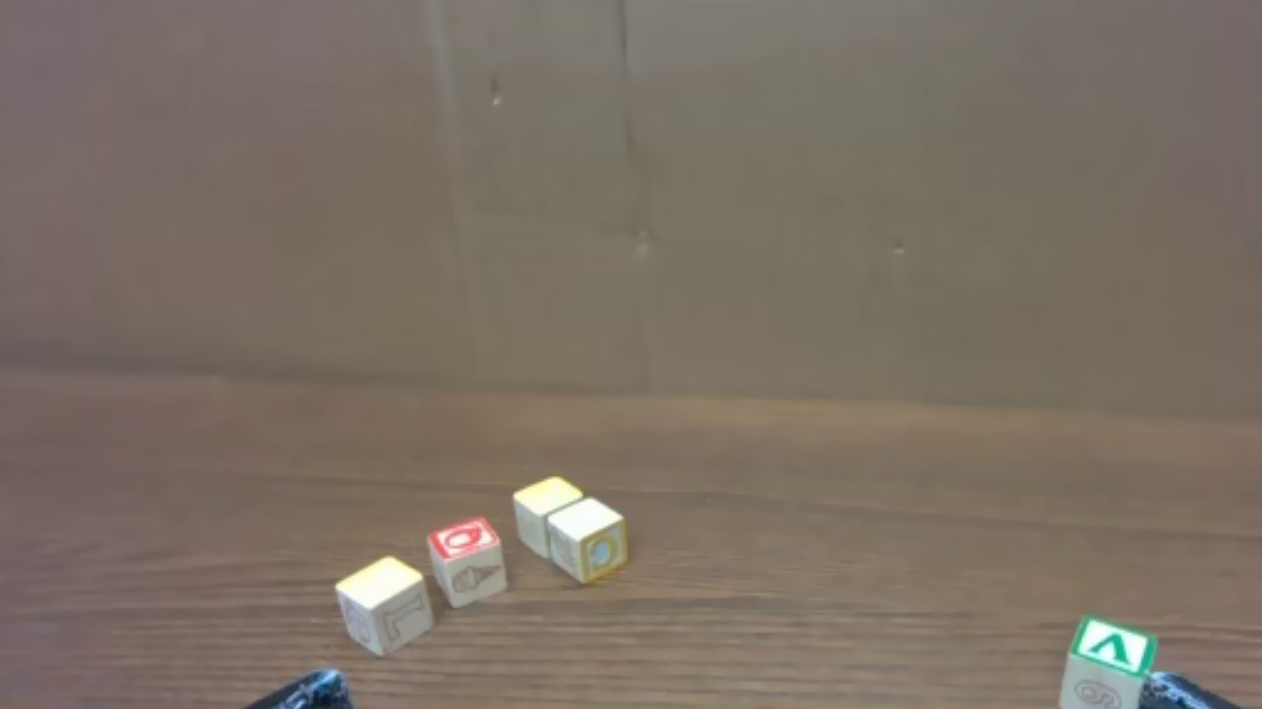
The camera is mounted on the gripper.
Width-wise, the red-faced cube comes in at 3.3cm.
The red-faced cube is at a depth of 40.5cm.
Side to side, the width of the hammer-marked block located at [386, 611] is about 4.2cm.
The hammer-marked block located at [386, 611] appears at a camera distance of 37.1cm.
